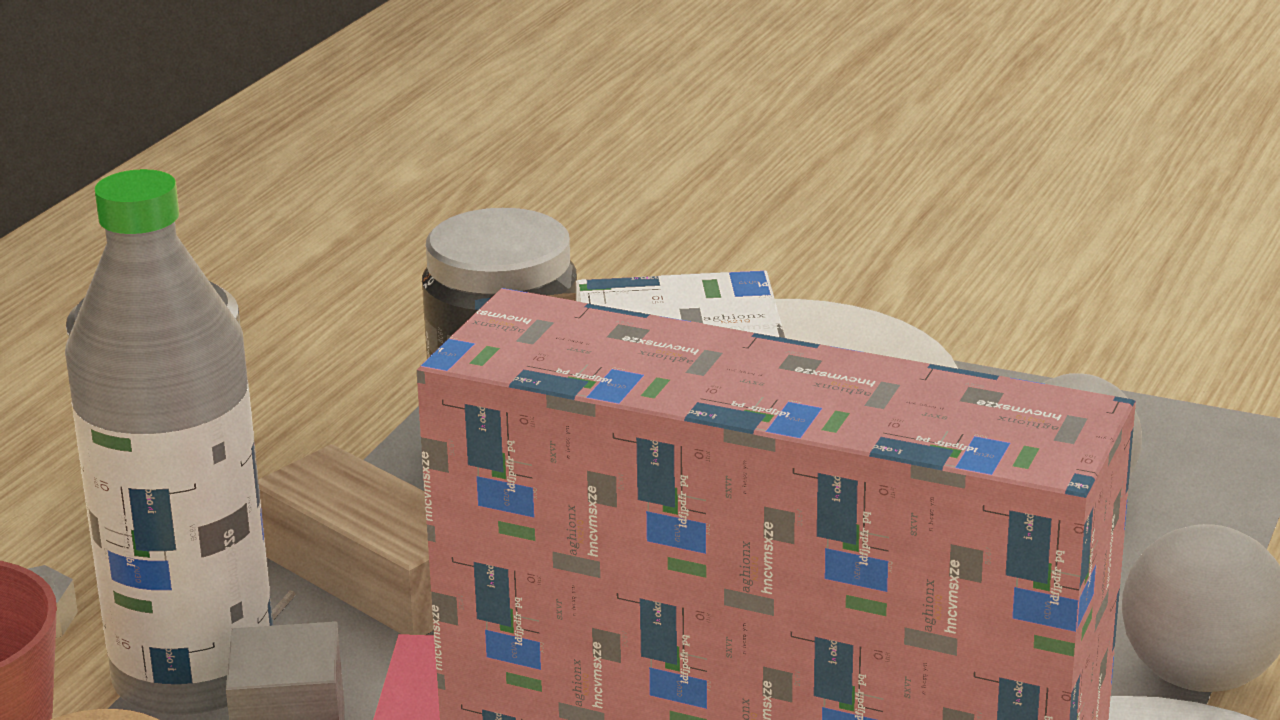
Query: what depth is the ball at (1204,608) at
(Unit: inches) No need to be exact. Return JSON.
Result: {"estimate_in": 38}
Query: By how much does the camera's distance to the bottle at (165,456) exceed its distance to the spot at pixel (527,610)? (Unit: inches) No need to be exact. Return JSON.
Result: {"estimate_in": 10}
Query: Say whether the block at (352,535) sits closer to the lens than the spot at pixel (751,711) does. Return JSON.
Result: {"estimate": false}
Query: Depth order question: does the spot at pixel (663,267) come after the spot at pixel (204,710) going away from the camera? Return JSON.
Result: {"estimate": true}
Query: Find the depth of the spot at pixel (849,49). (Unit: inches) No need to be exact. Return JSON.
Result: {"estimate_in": 65}
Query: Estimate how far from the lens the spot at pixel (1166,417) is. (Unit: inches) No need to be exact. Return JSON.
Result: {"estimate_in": 48}
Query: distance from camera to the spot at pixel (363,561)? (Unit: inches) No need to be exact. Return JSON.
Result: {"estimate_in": 42}
